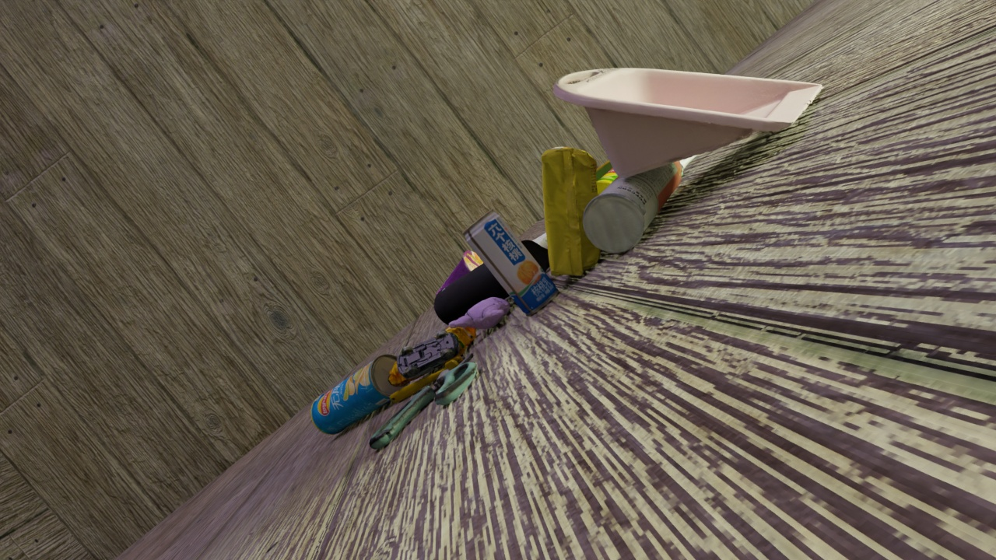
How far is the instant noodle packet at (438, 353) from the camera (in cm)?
104.9
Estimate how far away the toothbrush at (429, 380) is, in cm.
97.7
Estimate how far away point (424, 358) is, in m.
0.954
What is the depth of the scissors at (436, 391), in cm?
82.0
